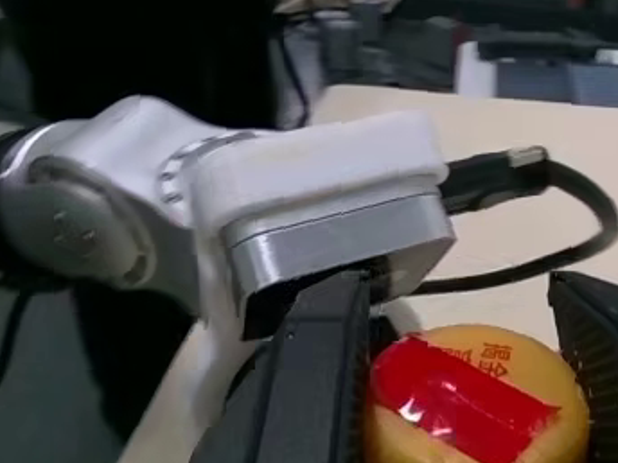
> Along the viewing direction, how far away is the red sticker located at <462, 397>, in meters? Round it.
0.08 meters.
